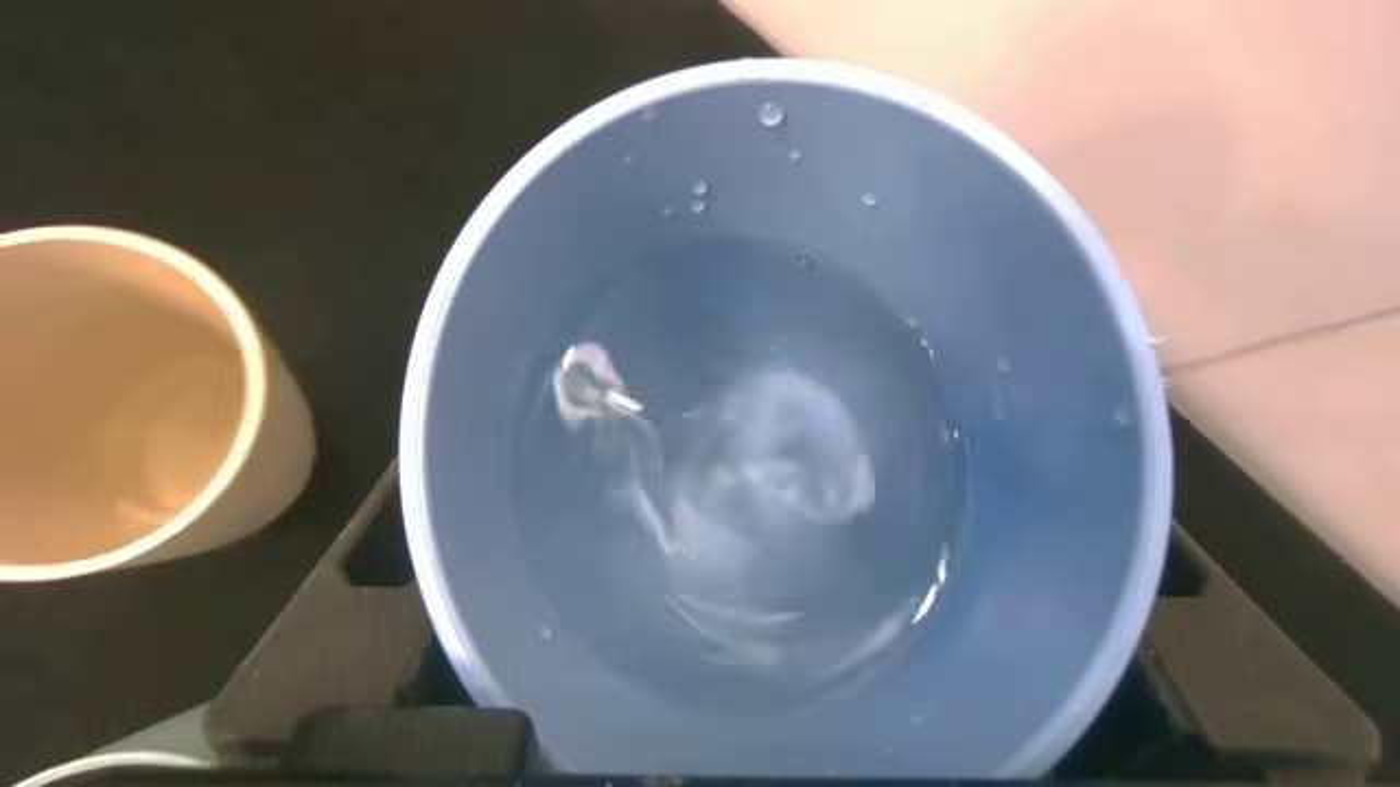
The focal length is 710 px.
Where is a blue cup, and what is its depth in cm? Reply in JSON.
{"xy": [803, 160], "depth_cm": 9.2}
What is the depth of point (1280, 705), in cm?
6.7
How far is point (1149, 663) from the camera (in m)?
0.072
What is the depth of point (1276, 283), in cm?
29.6
